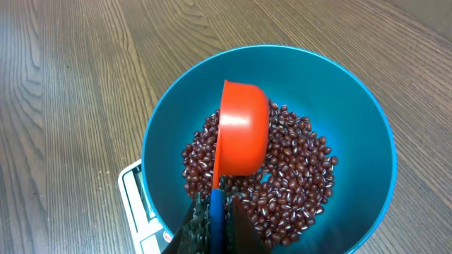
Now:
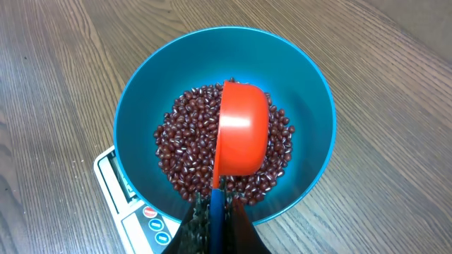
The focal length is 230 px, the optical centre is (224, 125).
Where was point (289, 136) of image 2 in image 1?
[331, 168]
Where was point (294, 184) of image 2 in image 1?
[337, 227]
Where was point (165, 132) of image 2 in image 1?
[194, 153]
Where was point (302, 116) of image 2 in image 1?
[348, 147]
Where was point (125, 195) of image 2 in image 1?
[146, 214]
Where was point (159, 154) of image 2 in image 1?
[186, 176]
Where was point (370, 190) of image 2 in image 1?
[427, 241]
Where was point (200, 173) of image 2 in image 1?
hidden
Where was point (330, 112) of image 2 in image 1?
[387, 148]
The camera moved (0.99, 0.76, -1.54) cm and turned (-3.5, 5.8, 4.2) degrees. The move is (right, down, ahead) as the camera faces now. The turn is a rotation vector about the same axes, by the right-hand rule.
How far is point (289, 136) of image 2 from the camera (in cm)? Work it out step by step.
Match in image 1: (331, 168)
Lens distortion: small
Without the rotation = (331, 168) rotated by (3.5, -5.8, -4.2) degrees = (305, 145)
Shift in x = 305 - 289 = 16 px
Pixels from centre = 305 - 224 = 81 px
Depth = (focal length * move right - pixels from centre * move ahead) / shift = (230 * 0.99 - 81 * (-1.54)) / 16 = (227.7 - (-124.74)) / 16 = 352.44 / 16 = 22.0 cm
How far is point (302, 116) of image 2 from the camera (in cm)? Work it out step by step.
Match in image 1: (348, 147)
Lens distortion: small
Without the rotation = (348, 147) rotated by (3.5, -5.8, -4.2) degrees = (320, 124)
Shift in x = 320 - 302 = 18 px
Pixels from centre = 320 - 224 = 96 px
Depth = (focal length * move right - pixels from centre * move ahead) / shift = (230 * 0.99 - 96 * (-1.54)) / 18 = (227.7 - (-147.84)) / 18 = 375.54 / 18 = 20.9 cm
